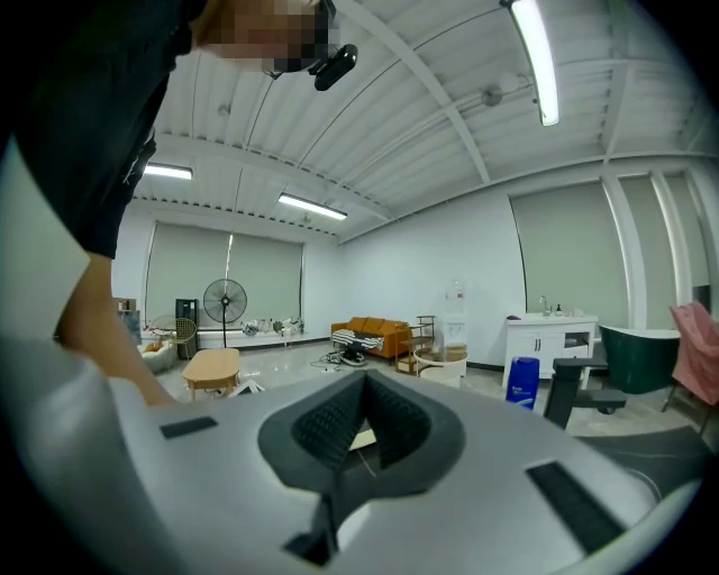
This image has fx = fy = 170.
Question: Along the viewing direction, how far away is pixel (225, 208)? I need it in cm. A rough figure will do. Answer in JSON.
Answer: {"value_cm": 273}

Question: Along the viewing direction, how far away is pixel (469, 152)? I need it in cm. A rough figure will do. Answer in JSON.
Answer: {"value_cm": 164}

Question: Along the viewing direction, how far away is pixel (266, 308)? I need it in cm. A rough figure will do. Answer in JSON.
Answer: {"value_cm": 365}

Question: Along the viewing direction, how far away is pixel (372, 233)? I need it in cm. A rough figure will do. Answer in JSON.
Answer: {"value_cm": 397}

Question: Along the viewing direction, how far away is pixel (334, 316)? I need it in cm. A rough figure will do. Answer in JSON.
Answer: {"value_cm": 463}

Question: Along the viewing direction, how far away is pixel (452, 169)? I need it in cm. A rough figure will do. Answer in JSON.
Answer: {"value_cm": 201}

